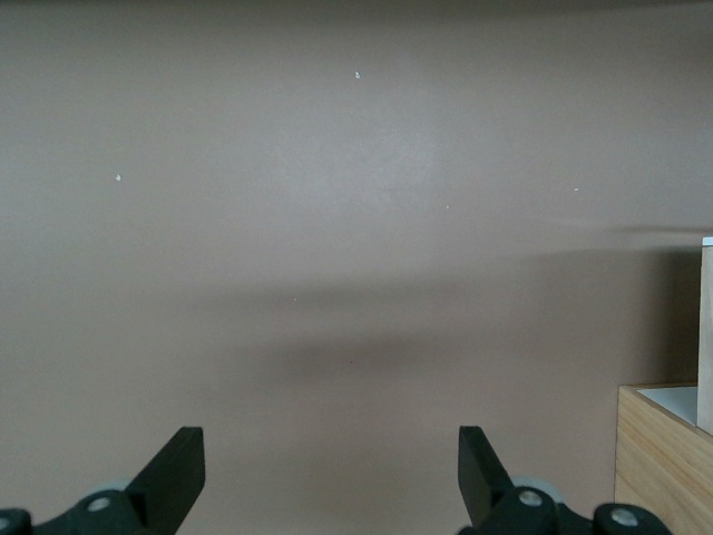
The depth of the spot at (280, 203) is 52.6 centimeters.
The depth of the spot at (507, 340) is 55.7 centimeters.
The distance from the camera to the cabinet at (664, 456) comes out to 49.3 centimeters.
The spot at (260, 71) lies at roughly 50.3 centimeters from the camera.
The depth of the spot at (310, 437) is 57.2 centimeters.
